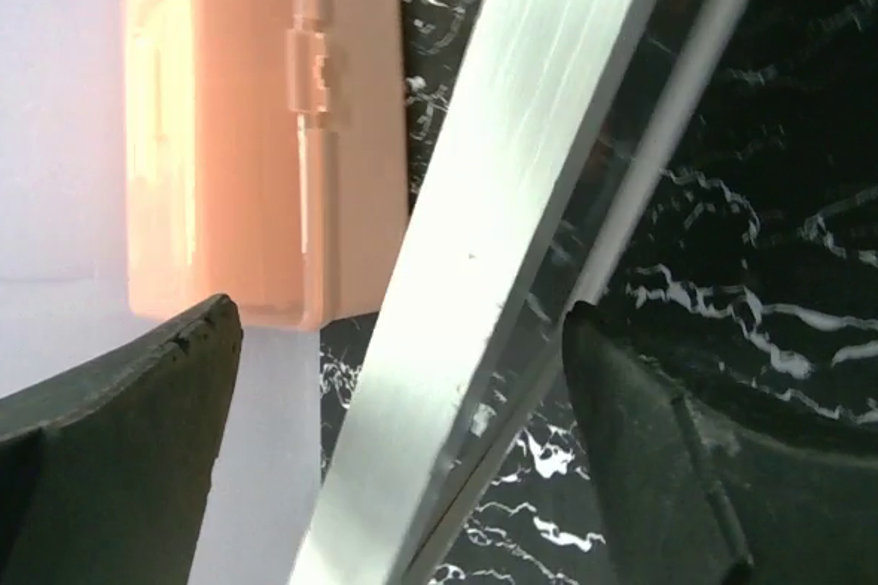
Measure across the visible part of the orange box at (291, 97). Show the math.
Actual size: about 25.9 cm
Endpoints: (126, 101), (401, 96)
Size in pixels = sqrt((401 - 126)^2 + (101 - 96)^2) = 275 px
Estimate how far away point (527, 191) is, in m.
0.098
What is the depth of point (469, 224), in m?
0.105
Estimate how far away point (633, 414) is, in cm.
10.6
